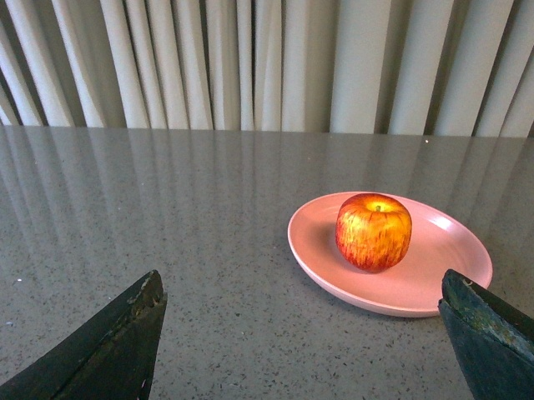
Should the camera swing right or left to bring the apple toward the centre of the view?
right

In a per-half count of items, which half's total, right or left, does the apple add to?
right

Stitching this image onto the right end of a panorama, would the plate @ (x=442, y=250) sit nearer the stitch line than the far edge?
no

